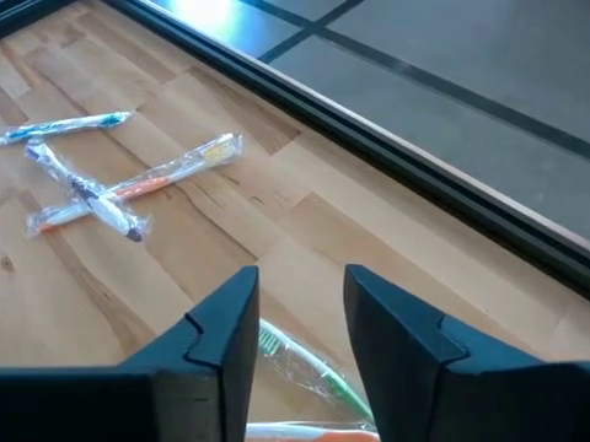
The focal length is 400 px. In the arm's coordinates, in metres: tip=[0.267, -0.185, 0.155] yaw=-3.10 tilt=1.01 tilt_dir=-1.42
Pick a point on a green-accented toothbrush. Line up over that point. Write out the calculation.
Green-accented toothbrush: pixel (314, 370)
Going straight down, the gripper lands at: (334, 407)
Error right in the picture ≈ -0.011 m
Error up in the picture ≈ 0.021 m
Picture right, in the arm's axes = (cos(yaw), sin(yaw)) = (cos(-3.10), sin(-3.10)) = (-0.999, -0.042)
Picture up, in the arm's axes = (-sin(yaw), cos(yaw)) = (0.042, -0.999)
Move = error right × picture right + error up × picture up = -0.011 × (-0.999, -0.042) + 0.021 × (0.042, -0.999) = (0.012, -0.021) m
Goal = tip + move = (0.267, -0.185) + (0.012, -0.021) = (0.279, -0.206) m
Length of the move = √(0.012² + (-0.021)²) = 0.024 m
Lined up to begin with (within 0.02 m)? 0.024 ≥ 0.02, so no
